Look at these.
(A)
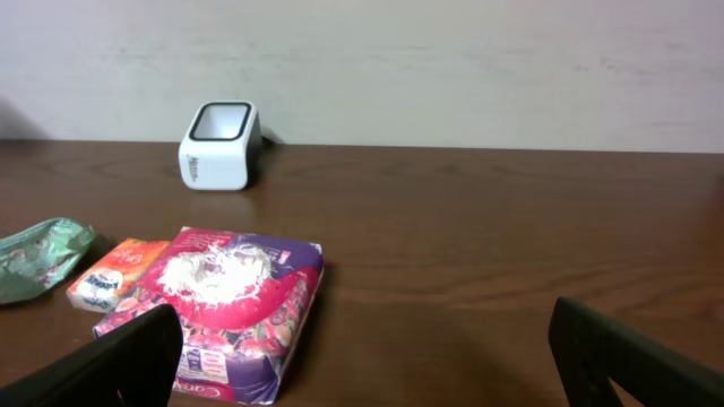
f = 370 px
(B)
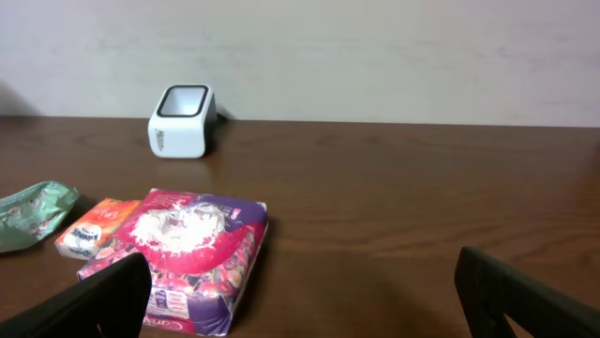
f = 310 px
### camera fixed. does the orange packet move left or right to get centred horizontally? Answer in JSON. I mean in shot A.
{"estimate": "right"}

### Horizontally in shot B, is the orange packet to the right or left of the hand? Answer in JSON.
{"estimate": "left"}

